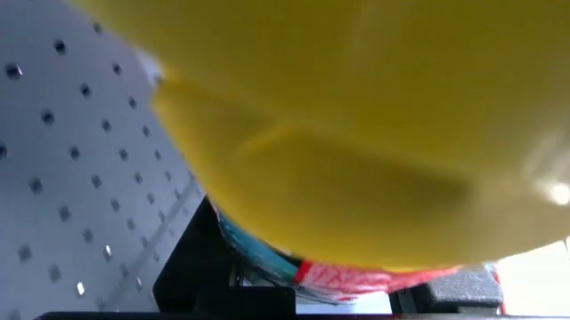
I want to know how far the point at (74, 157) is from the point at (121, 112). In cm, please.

They're about 4.2 centimetres apart.

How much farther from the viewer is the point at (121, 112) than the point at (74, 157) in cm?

2.6 centimetres more distance.

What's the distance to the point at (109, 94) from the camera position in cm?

The depth is 18.3 centimetres.

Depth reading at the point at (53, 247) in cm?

Depth: 16.3 centimetres.

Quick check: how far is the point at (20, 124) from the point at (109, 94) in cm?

Estimated: 5.4 centimetres.

